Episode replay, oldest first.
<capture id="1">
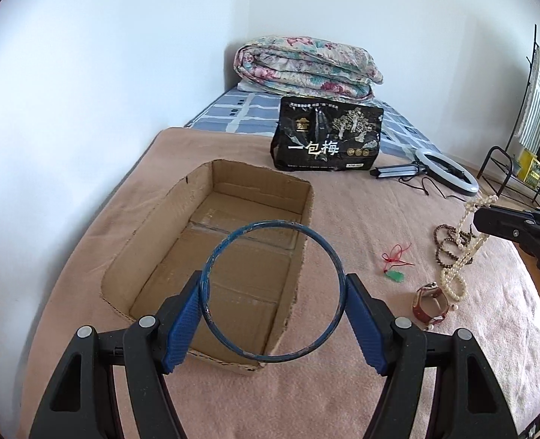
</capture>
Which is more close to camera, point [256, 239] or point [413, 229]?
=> Should be point [256, 239].
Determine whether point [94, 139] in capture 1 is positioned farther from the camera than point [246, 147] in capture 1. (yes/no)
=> No.
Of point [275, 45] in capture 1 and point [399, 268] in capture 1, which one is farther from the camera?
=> The more distant is point [275, 45] in capture 1.
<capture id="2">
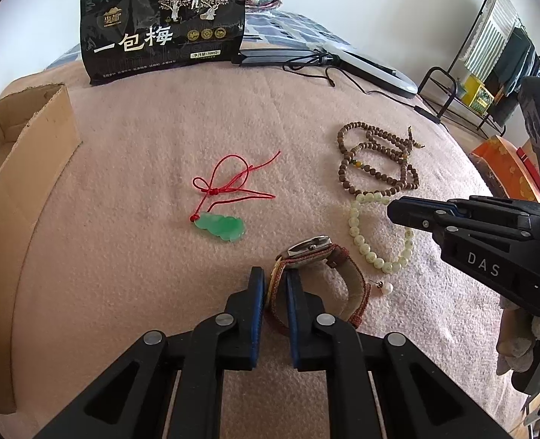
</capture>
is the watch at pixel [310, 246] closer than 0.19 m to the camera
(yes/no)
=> Yes.
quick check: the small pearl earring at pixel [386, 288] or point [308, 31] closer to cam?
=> That's the small pearl earring at pixel [386, 288].
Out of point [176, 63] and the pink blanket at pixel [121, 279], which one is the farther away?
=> Point [176, 63].
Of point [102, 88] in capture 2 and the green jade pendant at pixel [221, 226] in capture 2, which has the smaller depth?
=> The green jade pendant at pixel [221, 226] in capture 2, it seems.
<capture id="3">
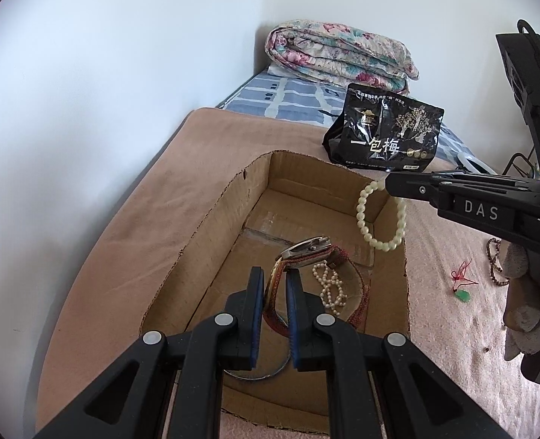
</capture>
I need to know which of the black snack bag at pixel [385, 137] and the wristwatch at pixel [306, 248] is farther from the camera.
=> Looks like the black snack bag.
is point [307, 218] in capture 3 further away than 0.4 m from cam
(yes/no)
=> No.
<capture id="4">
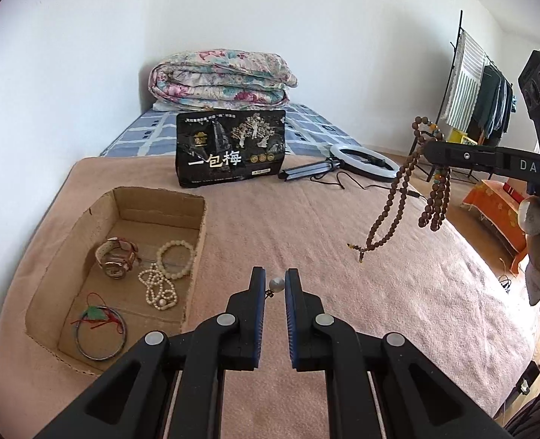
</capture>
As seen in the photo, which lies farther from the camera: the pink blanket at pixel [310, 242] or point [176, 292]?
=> That would be the pink blanket at pixel [310, 242].
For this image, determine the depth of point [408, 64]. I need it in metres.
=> That's 1.438 m.
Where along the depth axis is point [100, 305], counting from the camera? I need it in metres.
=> Roughly 0.206 m.
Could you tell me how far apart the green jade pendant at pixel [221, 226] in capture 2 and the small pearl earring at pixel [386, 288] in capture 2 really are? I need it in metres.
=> 0.116 m or so.
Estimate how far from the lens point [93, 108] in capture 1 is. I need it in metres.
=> It's 0.265 m away.
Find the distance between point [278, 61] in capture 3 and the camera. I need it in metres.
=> Estimated at 0.858 m.
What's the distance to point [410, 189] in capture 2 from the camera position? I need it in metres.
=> It's roughly 0.207 m from the lens.
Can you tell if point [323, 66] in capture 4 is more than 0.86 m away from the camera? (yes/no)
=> Yes.
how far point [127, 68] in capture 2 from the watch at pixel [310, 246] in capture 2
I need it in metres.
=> It comes to 0.324 m.
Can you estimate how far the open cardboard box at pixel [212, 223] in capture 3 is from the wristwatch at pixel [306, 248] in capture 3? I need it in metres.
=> It comes to 0.105 m.
